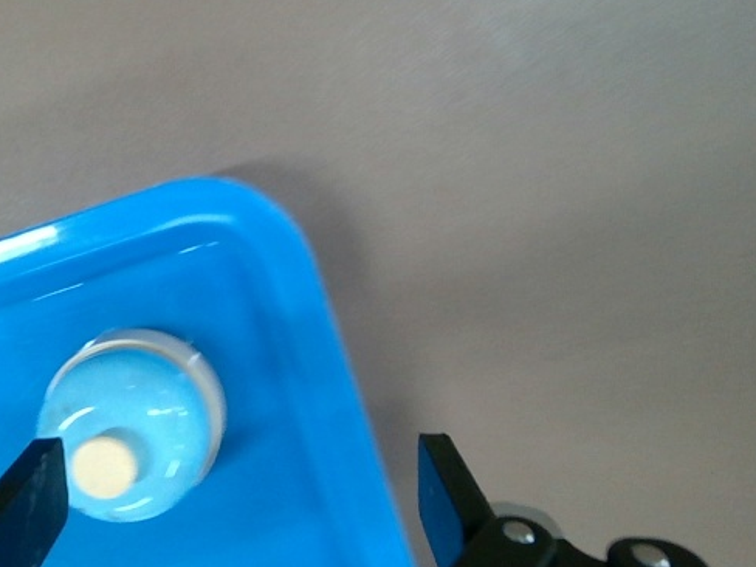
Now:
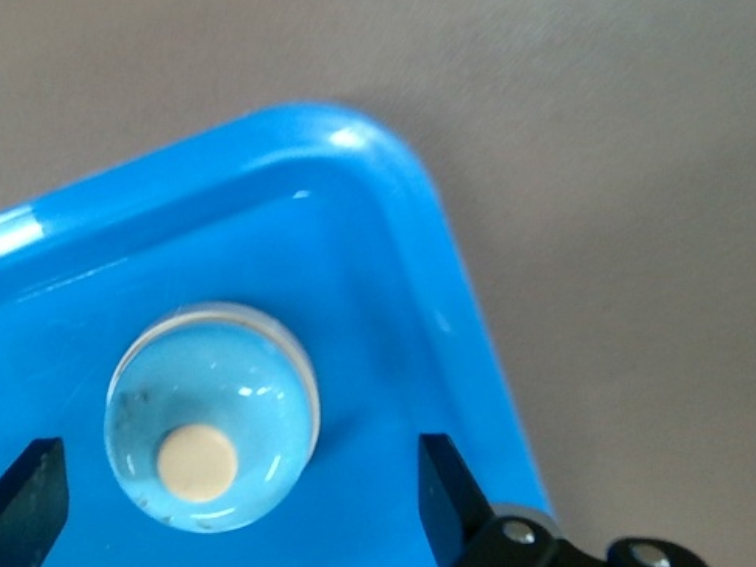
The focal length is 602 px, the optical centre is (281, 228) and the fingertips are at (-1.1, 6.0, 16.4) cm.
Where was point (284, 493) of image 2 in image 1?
[182, 492]
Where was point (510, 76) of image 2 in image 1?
[400, 149]
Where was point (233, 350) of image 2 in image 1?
[146, 375]
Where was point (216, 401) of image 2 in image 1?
[126, 418]
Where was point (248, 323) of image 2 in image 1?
[162, 351]
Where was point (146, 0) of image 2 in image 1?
[91, 71]
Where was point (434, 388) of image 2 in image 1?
[311, 409]
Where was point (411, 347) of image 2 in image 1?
[297, 374]
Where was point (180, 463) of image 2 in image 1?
[90, 468]
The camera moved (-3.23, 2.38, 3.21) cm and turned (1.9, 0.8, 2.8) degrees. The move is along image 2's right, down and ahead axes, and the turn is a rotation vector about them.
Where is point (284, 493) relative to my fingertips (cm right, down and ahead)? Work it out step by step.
In image 1: (182, 492)
Lens distortion: small
With the camera's turn undone = (182, 492) rotated by (-1.9, -0.8, -2.8) degrees = (186, 522)
Disparity in x = 186 - 284 = -98 px
Pixels from centre = 186 - 281 = -95 px
Depth = (focal length * move right - pixels from centre * move ahead) / disparity = (602 * (-3.23) - (-95) * 3.21) / (-98) = (-1944.46 - (-304.95)) / (-98) = -1639.51 / (-98) = 16.7 cm
Right of the camera = (x - centre x) * depth / focal length = (284 - 281) * 16.7 / 602 = 0.1 cm
Down from the camera = (y - centre y) * depth / focal length = (493 - 228) * 16.7 / 602 = 7.4 cm
From the fingertips = (right, down, depth) - fingertips = (0.1, 7.4, 16.7) - (-1.1, 6.0, 16.4) = (1.2, 1.4, 0.3) cm
Is that point where the fingertips would close? maybe
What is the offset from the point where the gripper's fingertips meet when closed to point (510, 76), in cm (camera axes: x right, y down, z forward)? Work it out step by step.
In image 1: (400, 149)
Lens distortion: small
With the camera's turn undone = (400, 149) rotated by (-1.9, -0.8, -2.8) degrees = (387, 164)
Disparity in x = 387 - 510 = -123 px
Pixels from centre = 387 - 281 = 106 px
Depth = (focal length * move right - pixels from centre * move ahead) / disparity = (602 * (-3.23) - 106 * 3.21) / (-123) = (-1944.46 - 340.26) / (-123) = -2284.72 / (-123) = 18.6 cm
Right of the camera = (x - centre x) * depth / focal length = (510 - 281) * 18.6 / 602 = 7.1 cm
Down from the camera = (y - centre y) * depth / focal length = (76 - 228) * 18.6 / 602 = -4.7 cm
From the fingertips = (right, down, depth) - fingertips = (7.1, -4.7, 18.6) - (-1.1, 6.0, 16.4) = (8.2, -10.7, 2.2) cm
Is that point where the fingertips would close? no
